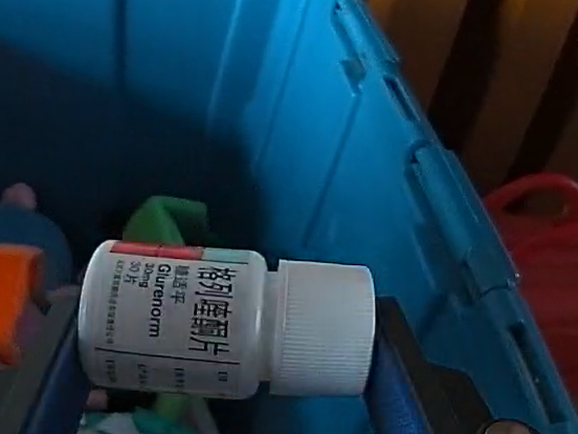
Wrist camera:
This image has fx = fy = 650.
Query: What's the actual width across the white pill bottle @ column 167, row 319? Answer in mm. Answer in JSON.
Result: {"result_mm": 26}
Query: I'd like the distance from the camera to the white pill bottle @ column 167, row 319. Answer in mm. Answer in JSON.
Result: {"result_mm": 104}
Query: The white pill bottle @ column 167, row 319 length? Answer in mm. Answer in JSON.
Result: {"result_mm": 50}
